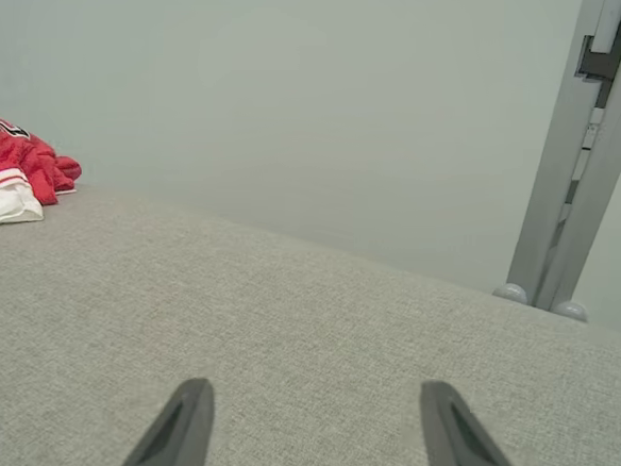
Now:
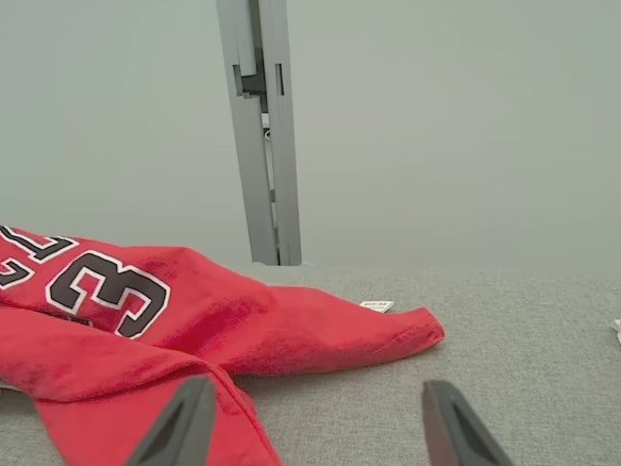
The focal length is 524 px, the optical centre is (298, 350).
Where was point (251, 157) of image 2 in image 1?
[560, 154]
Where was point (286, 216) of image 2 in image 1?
[573, 240]
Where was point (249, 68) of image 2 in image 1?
[604, 43]
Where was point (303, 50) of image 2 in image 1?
out of view
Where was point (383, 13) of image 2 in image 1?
out of view
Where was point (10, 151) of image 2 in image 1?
[273, 86]
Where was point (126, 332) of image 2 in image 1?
hidden
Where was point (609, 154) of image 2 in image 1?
out of view
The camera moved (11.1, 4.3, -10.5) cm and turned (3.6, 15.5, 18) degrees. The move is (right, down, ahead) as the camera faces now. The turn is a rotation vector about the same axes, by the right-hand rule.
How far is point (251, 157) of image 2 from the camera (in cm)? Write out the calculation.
Match in image 1: (560, 154)
Lens distortion: small
Corrected for the turn = (560, 154) rotated by (-3.6, -15.5, -18) degrees = (339, 160)
Disparity in x = 339 - 251 = 88 px
Pixels from centre = 339 - 298 = 41 px
Depth = (focal length * move right - pixels from centre * move ahead) / disparity = (524 * 11.1 - 41 * (-10.5)) / 88 = (5816.4 - (-430.5)) / 88 = 6246.9 / 88 = 71.0 cm
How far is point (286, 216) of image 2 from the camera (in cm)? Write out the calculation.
Match in image 1: (573, 240)
Lens distortion: small
Corrected for the turn = (573, 240) rotated by (-3.6, -15.5, -18) degrees = (374, 231)
Disparity in x = 374 - 286 = 88 px
Pixels from centre = 374 - 298 = 76 px
Depth = (focal length * move right - pixels from centre * move ahead) / disparity = (524 * 11.1 - 76 * (-10.5)) / 88 = (5816.4 - (-798)) / 88 = 6614.4 / 88 = 75.2 cm
